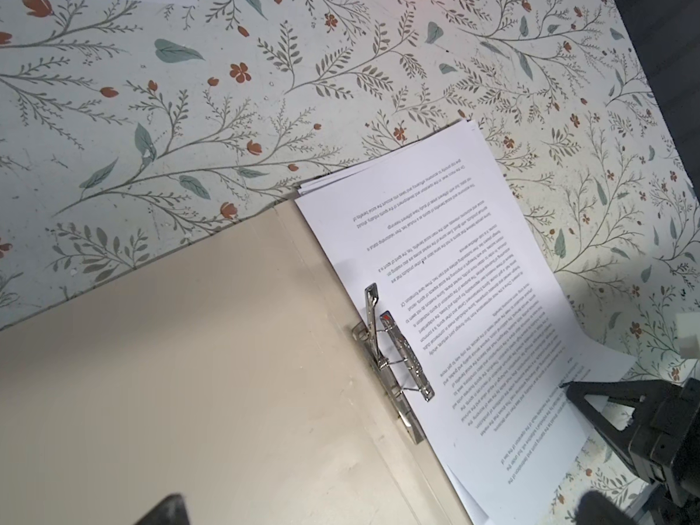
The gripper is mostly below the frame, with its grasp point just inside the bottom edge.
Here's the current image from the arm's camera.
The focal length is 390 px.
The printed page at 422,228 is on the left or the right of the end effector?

right

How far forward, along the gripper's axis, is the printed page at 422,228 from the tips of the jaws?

about 0.276m

